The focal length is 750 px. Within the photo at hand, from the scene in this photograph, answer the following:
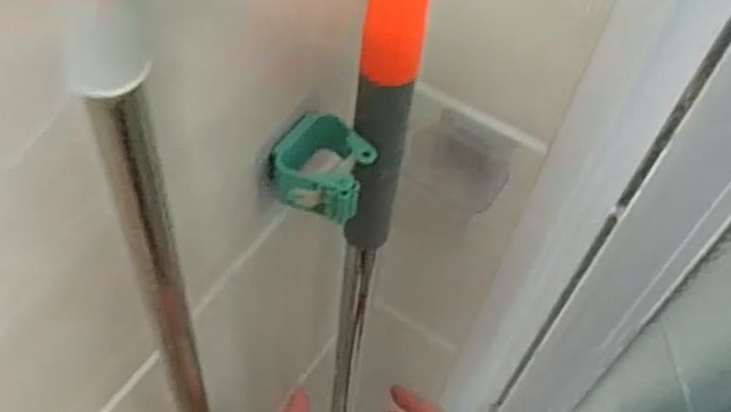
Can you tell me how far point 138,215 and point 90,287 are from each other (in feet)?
0.190

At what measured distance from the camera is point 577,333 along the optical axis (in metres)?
0.813

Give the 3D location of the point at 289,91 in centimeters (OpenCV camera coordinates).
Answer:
(-3.9, -5.8, 38.2)

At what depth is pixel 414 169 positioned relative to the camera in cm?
56.2

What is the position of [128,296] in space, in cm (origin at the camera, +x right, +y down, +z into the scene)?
(-10.5, 4.0, 32.7)

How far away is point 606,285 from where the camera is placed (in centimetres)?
74.3

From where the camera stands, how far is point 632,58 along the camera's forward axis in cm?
43.0

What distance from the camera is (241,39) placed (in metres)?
0.321

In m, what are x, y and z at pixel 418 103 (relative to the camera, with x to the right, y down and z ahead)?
(0.037, -0.072, 0.540)

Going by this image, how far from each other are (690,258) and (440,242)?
0.585ft

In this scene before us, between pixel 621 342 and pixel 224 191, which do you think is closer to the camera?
pixel 224 191

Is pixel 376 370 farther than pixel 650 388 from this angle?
Yes

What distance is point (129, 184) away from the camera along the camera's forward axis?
0.249 metres

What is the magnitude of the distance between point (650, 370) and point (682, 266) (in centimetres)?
10.6

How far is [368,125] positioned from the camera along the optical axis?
406mm

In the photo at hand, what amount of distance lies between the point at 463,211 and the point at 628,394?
0.817 ft

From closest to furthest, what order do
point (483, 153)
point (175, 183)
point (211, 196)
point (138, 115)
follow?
point (138, 115), point (175, 183), point (211, 196), point (483, 153)

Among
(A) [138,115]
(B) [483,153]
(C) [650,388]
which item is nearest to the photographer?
(A) [138,115]

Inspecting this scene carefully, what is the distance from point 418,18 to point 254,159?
0.108m

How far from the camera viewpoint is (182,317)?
337 millimetres

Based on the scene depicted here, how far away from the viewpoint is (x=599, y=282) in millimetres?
754

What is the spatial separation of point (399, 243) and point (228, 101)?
28.8 centimetres

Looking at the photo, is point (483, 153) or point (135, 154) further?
point (483, 153)
